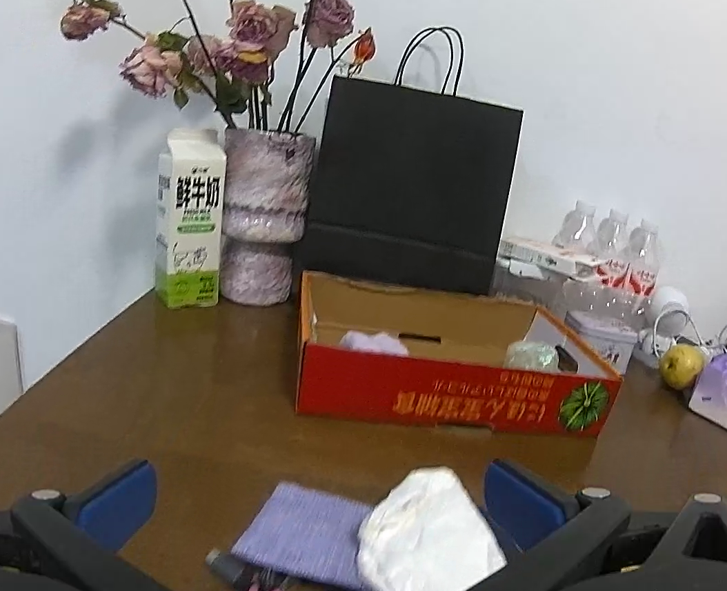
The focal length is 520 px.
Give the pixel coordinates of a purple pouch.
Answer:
(303, 536)

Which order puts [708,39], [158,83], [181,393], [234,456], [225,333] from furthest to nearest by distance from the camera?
1. [708,39]
2. [225,333]
3. [158,83]
4. [181,393]
5. [234,456]

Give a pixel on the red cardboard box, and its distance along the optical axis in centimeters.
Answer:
[455, 394], 45.5 centimeters

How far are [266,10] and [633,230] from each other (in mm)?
638

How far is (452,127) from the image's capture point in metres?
0.628

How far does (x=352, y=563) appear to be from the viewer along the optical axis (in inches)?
10.70

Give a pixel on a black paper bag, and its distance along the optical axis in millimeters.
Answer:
[414, 187], 653 millimeters

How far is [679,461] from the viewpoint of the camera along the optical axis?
0.469 m

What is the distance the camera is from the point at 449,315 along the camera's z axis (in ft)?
2.203

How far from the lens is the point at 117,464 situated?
33.2 centimetres

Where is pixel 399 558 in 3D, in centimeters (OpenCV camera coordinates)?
(2.1, 14.1, 25.2)

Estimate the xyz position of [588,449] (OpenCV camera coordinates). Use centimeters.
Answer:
(23.0, 15.1, 47.0)

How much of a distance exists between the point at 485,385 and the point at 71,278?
0.731 metres

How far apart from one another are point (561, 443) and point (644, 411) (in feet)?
0.644

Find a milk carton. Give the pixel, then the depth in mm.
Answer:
(190, 222), 619 mm

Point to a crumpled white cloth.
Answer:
[427,539]

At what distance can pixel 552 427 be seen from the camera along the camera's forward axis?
48.2cm

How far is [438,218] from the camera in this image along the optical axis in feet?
2.170

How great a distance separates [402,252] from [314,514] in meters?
0.420

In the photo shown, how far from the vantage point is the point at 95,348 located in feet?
1.627

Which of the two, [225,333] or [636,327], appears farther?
[636,327]

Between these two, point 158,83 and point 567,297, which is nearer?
point 158,83
